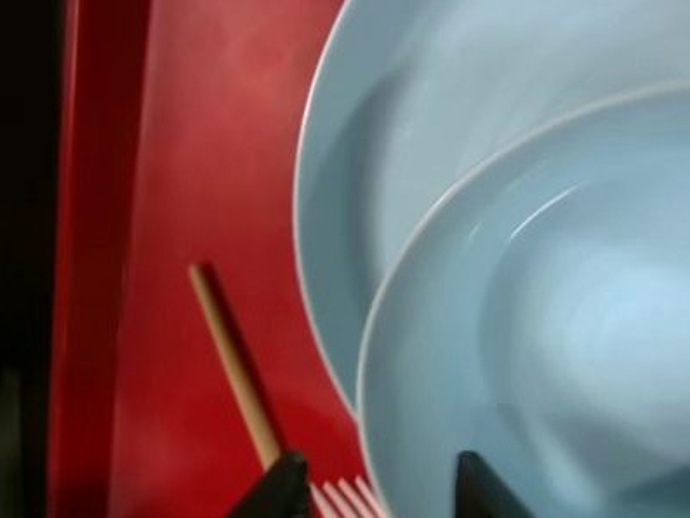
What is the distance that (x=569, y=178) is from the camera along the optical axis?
0.422 ft

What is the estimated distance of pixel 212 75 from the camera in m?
0.167

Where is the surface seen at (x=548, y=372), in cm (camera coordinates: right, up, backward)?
(5.3, -3.0, -14.4)

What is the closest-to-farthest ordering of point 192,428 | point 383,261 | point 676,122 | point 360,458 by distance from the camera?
point 676,122 < point 383,261 < point 360,458 < point 192,428

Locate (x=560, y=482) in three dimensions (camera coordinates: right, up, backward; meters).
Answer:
(0.058, -0.060, -0.147)

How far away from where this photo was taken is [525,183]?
0.130 metres

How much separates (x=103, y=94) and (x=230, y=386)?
0.325ft

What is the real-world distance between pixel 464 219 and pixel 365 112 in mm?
36

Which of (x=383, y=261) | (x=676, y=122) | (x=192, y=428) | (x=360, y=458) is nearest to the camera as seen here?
(x=676, y=122)

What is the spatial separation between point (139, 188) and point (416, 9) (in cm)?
10.6

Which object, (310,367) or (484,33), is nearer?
(484,33)

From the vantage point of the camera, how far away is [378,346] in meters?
0.126

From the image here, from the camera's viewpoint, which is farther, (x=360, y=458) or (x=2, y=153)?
(x=2, y=153)

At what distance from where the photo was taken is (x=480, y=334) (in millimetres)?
144

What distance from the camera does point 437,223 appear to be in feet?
0.426

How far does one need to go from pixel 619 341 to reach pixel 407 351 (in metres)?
0.053

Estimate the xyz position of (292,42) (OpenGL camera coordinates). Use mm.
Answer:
(-14, 59, -155)

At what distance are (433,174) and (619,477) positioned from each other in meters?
0.092

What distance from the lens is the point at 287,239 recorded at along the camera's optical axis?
16.9 centimetres

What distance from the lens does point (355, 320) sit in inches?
5.99

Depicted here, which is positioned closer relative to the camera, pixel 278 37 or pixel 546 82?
pixel 546 82

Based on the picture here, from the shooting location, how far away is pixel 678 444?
0.134m
